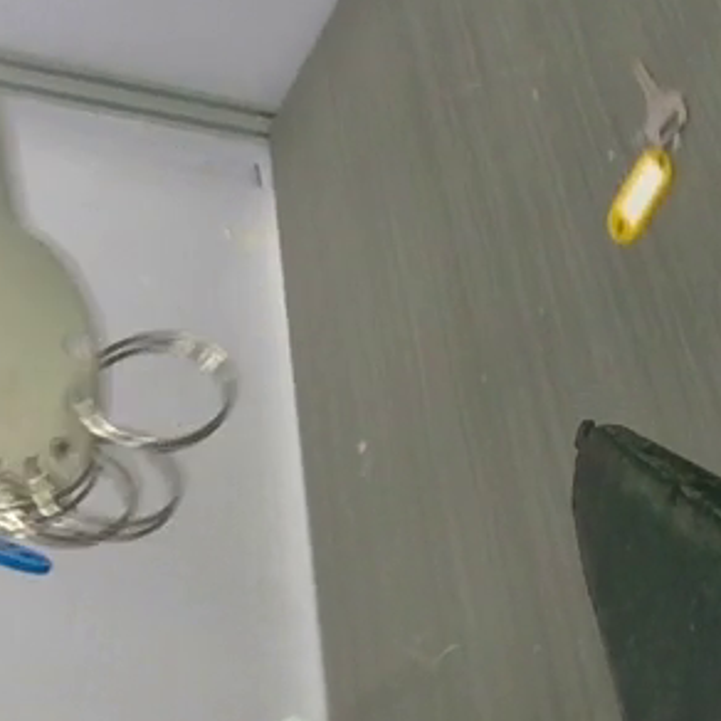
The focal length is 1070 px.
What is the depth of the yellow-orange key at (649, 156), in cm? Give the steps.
Physical size ≈ 7.4 cm
Endpoints: (634, 241), (662, 87)
Size in pixels = √((662 - 634)² + (241 - 87)²) = 157 px
Distance = focal length · physical size / size in pixels = 1070 · 7.4 / 157 = 50.4 cm
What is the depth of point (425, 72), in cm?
74.4
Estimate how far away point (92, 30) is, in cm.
97.0
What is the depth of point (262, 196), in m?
1.048
